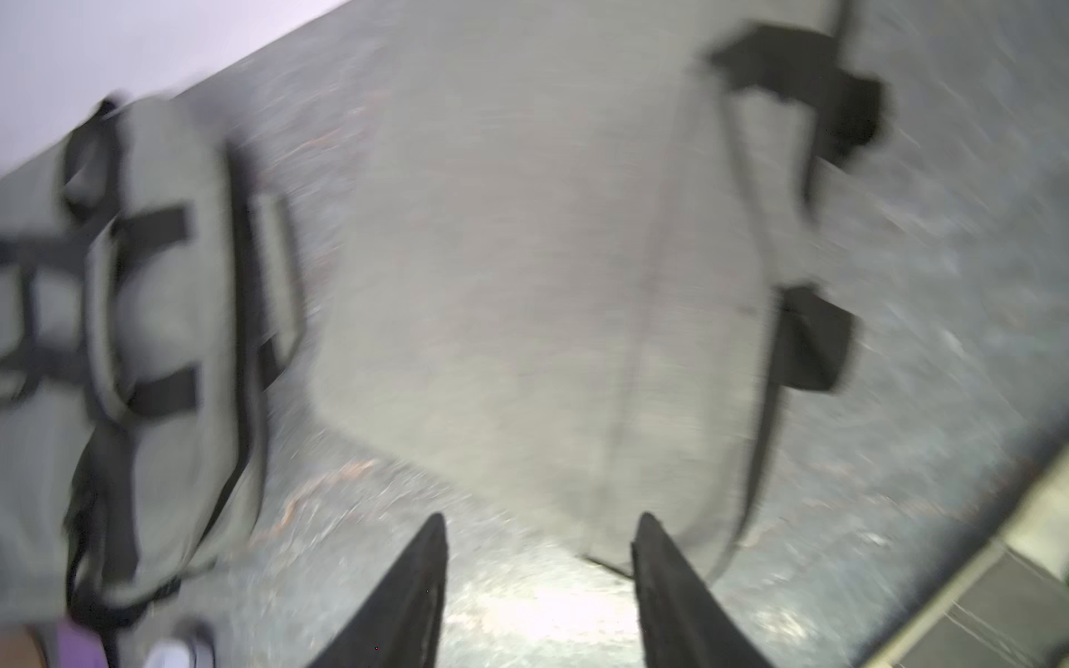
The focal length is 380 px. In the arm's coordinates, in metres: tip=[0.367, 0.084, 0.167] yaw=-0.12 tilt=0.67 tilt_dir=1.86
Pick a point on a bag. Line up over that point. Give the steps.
Bag: at (150, 309)
Where the gripper would land: (595, 466)
Offset right in the image ≈ -0.380 m
Offset up in the image ≈ 0.098 m
Image right, in the arm's axes = (cos(yaw), sin(yaw)) = (cos(-0.12), sin(-0.12)) = (0.993, -0.120)
Image up, in the arm's axes = (-sin(yaw), cos(yaw)) = (0.120, 0.993)
Move = offset right × image right + offset up × image up = -0.380 × (0.993, -0.120) + 0.098 × (0.120, 0.993) = (-0.366, 0.143) m
New position = tip + move = (0.367, 0.084) + (-0.366, 0.143) = (0.001, 0.227) m
Distance to move = √((-0.366)² + 0.143²) = 0.393 m
Already lined up (within 0.02 m)? 0.393 ≥ 0.02, so no
